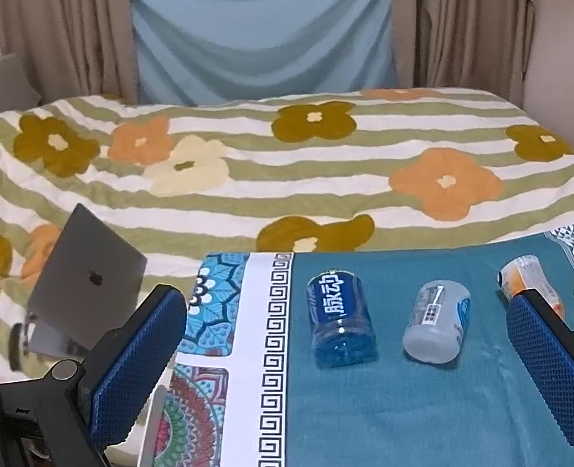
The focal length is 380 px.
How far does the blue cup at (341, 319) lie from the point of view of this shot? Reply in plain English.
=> It's about 14.1 inches away.
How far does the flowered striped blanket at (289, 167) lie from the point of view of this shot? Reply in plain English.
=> It's about 38.6 inches away.
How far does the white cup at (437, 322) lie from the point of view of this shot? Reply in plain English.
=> It's about 13.3 inches away.
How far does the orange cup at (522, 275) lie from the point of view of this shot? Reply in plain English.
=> It's about 14.3 inches away.
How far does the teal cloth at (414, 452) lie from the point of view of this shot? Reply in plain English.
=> It's about 11.8 inches away.
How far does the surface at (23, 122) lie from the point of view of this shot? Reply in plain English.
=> It's about 38.3 inches away.
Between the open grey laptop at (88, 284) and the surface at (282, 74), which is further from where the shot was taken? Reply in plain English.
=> The surface at (282, 74) is further away.
